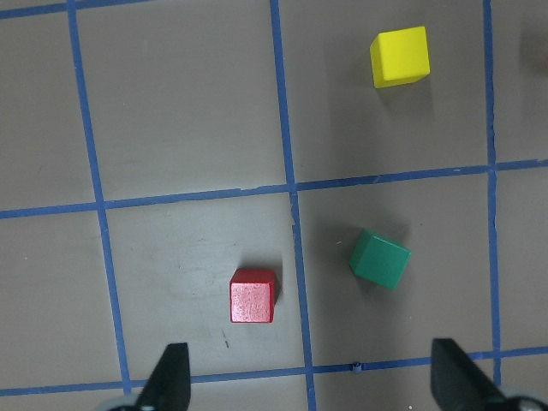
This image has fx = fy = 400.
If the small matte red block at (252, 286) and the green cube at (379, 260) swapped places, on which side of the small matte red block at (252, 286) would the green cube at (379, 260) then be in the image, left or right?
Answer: Left
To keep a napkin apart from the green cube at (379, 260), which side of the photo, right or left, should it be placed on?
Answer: Left
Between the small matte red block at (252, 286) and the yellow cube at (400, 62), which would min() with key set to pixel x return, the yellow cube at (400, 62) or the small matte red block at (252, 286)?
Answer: The small matte red block
